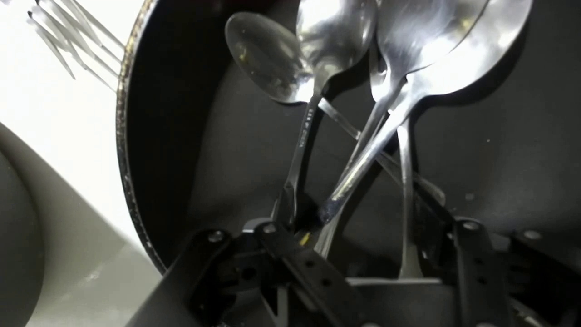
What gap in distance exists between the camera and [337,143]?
6.43 inches

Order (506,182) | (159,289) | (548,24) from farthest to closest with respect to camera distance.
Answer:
(506,182) > (548,24) > (159,289)

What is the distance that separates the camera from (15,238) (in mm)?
162

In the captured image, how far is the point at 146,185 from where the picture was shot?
144mm

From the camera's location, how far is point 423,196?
152mm

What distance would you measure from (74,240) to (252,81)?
0.136 metres

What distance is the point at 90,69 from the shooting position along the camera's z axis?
0.523 ft

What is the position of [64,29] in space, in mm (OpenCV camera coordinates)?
(-105, -63, 154)

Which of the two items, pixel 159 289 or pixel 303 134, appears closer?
pixel 159 289

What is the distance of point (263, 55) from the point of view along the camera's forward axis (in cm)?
14.8

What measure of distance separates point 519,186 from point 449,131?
0.048 metres

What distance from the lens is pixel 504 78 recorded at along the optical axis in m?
0.152

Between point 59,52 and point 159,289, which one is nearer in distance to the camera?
point 159,289

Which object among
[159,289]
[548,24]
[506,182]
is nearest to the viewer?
[159,289]

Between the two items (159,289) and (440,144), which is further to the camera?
(440,144)

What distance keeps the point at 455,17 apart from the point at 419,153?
2.42 inches

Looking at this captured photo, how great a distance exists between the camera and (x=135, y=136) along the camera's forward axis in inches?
5.24

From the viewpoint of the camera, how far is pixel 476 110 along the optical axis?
0.157 meters

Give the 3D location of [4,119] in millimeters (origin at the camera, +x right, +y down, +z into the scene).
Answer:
(-145, -23, 168)

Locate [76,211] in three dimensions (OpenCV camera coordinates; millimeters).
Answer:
(-118, 25, 182)

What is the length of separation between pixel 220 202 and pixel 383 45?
109mm

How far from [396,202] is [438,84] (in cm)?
6.1

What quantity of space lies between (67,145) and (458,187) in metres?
0.200
